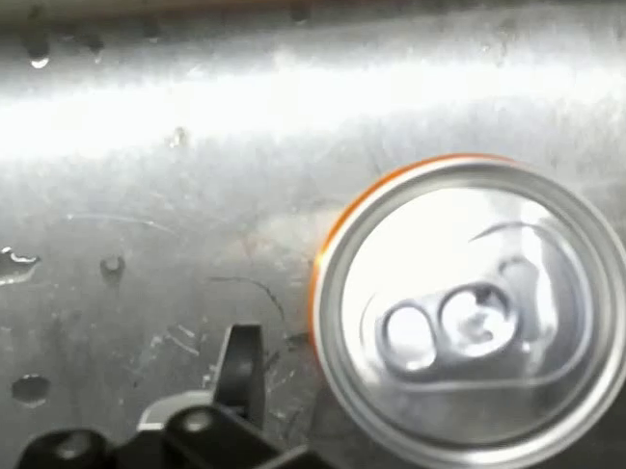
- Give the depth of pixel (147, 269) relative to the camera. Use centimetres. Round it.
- approx. 22 centimetres
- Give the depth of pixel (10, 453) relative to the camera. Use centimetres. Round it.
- approx. 23 centimetres
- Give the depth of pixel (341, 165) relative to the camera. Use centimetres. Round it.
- approx. 22 centimetres
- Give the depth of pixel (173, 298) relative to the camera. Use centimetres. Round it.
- approx. 22 centimetres
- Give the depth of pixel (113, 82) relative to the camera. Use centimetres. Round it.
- approx. 22 centimetres
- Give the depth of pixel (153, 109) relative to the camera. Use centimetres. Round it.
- approx. 22 centimetres
